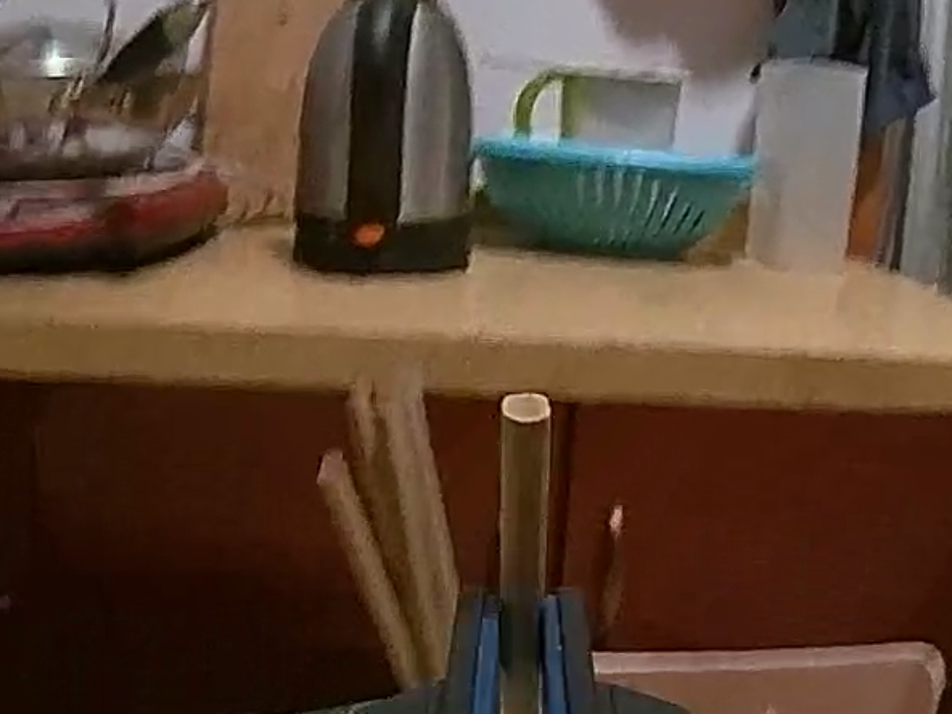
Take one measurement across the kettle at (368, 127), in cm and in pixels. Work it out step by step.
Real size ≈ 14.3 cm
Edges: (298, 125), (473, 132)
Size in the image = sqrt((473 - 298)^2 + (132 - 125)^2) = 175 px
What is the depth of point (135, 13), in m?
1.057
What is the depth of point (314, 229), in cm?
76.8
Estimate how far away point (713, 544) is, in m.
0.678
